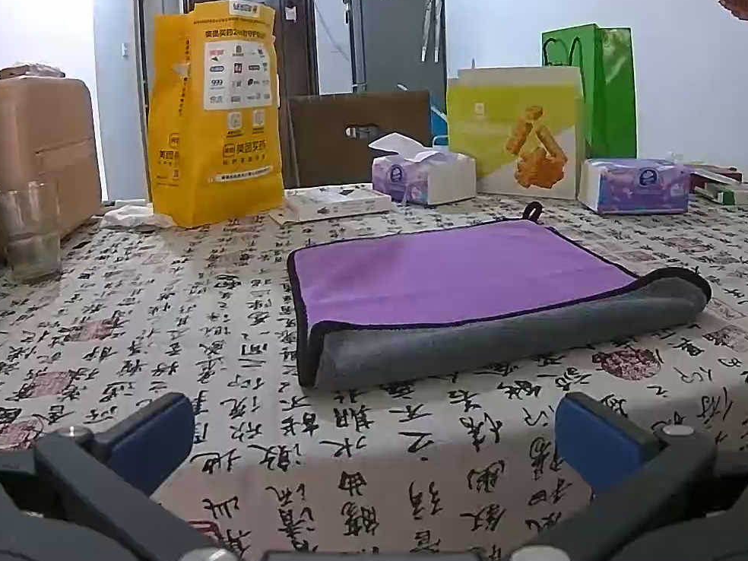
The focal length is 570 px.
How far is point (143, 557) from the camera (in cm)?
5.9
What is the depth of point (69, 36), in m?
2.592
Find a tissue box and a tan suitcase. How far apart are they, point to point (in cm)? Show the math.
Tissue box: at (419, 175), depth: about 79.8 cm
Tan suitcase: at (30, 123), depth: about 60.2 cm
Offset across the image: about 49.5 cm
Depth offset = 79.8 - 60.2 = 19.6 cm
Total distance = sqrt(offset across the image^2 + depth offset^2) = sqrt(49.5^2 + 19.6^2) = 53.2 cm
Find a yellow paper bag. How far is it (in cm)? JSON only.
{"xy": [212, 123], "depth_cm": 73.2}
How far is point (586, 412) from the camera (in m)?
0.123
